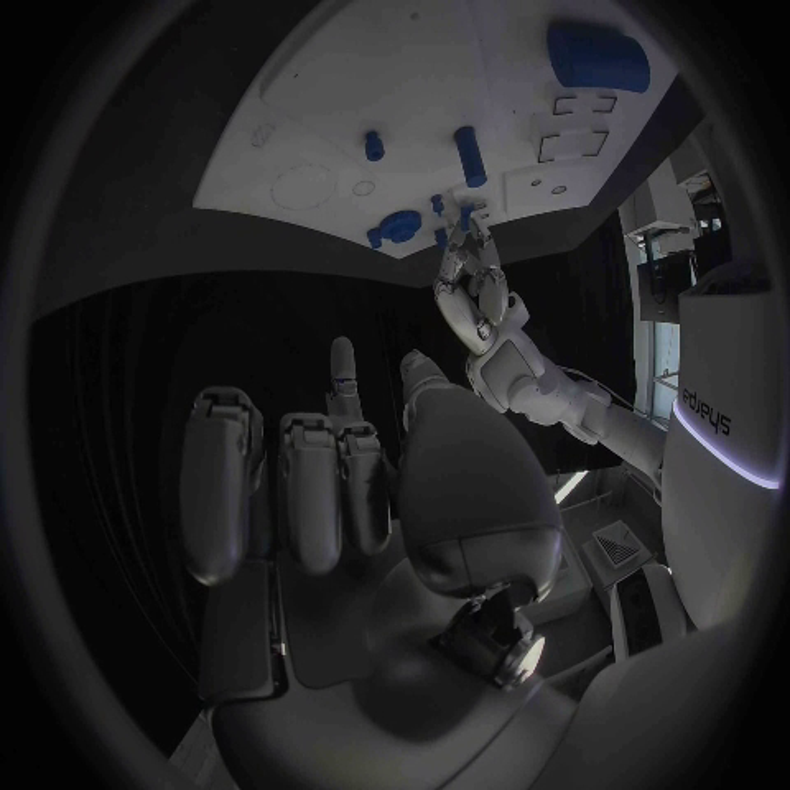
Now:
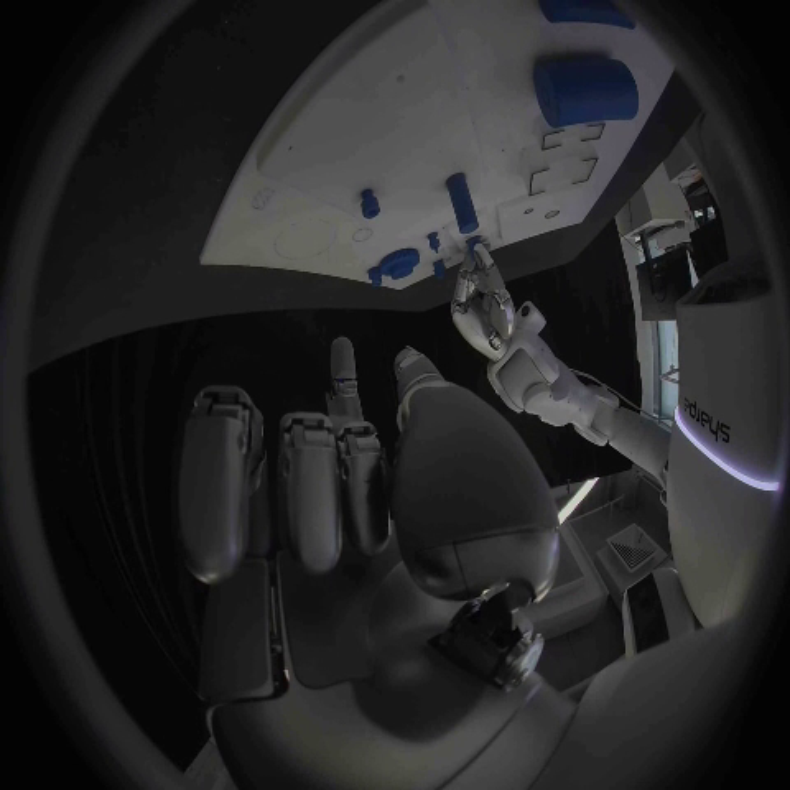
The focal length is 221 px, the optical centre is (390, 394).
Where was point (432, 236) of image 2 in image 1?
[435, 198]
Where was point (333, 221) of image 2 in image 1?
[334, 168]
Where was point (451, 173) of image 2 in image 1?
[460, 125]
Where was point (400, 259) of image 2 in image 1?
[401, 221]
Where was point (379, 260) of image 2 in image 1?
[379, 221]
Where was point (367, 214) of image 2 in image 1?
[371, 157]
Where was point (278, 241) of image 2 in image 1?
[276, 186]
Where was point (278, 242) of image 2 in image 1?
[276, 188]
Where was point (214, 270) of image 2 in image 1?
[207, 216]
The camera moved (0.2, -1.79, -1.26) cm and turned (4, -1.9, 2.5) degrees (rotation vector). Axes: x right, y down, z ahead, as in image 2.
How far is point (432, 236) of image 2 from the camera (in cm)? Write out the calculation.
In image 1: (435, 198)
Lens distortion: too large to triangulate
Depth by eye ≈ 25.6 cm
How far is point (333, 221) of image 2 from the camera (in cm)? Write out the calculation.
In image 1: (334, 168)
Lens distortion: too large to triangulate
Depth by eye ≈ 17.8 cm
